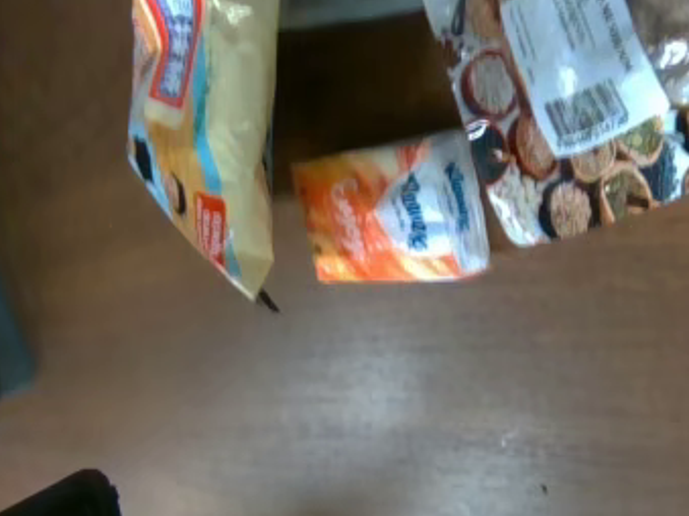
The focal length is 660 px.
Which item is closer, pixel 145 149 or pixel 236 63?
pixel 236 63

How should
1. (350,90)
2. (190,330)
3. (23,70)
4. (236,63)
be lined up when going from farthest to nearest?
(23,70), (190,330), (350,90), (236,63)

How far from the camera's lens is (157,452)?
49.6cm

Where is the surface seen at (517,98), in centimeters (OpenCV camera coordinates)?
(5.5, -5.1, 20.6)

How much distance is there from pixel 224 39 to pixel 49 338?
406mm

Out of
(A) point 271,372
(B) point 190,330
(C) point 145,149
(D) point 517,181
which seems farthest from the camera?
(B) point 190,330

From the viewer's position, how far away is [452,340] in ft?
0.91

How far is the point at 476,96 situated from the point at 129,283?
0.31 metres

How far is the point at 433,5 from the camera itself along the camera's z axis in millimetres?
207

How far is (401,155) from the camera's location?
236 mm

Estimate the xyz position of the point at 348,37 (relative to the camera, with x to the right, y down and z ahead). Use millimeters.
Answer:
(3, -89, 270)

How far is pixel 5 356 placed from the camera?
0.60 m

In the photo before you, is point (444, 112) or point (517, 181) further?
point (444, 112)

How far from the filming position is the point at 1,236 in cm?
57.2

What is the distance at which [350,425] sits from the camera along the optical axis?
0.34 m

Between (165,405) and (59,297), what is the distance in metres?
0.13

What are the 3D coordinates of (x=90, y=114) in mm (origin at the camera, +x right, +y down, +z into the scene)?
(-153, -87, 425)

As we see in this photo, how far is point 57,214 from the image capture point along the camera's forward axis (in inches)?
19.42

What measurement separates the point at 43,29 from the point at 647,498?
42.6 centimetres

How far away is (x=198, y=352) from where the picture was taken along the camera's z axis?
0.42m

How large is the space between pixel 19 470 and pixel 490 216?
2.158 feet

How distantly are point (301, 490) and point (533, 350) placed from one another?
0.634 ft

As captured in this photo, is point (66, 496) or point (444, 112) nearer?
point (66, 496)
